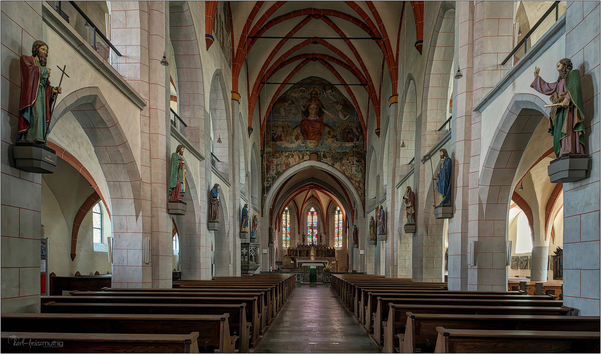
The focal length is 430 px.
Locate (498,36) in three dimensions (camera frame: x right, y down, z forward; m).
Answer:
(4.05, -2.87, 8.76)

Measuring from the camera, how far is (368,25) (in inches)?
716

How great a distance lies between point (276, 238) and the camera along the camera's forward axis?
133 feet

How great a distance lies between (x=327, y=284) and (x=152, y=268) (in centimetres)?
1714

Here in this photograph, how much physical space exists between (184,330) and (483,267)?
20.5 feet

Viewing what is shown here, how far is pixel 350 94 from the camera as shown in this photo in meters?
25.9

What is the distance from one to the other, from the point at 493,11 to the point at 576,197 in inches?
204

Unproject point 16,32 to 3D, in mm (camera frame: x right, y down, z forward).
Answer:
(-3135, -1597, 4742)

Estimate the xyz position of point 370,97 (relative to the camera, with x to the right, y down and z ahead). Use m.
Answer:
(3.83, -4.35, 23.61)

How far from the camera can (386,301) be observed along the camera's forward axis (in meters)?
6.73

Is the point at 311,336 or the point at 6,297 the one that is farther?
the point at 311,336

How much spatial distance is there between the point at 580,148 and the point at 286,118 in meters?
23.1

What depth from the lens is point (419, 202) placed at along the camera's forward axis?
13.2 m

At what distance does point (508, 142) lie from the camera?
8.00m

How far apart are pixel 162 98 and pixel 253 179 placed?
57.9 feet

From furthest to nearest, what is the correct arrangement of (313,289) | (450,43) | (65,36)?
1. (313,289)
2. (450,43)
3. (65,36)

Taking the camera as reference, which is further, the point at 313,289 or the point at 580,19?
the point at 313,289

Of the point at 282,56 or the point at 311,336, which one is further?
the point at 282,56

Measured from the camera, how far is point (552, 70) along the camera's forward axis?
20.5 feet

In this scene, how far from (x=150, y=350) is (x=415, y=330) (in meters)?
2.74

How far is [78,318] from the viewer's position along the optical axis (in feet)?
13.6

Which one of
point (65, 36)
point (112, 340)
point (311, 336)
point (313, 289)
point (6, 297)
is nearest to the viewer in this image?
point (112, 340)

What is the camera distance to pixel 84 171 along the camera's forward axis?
11297 millimetres
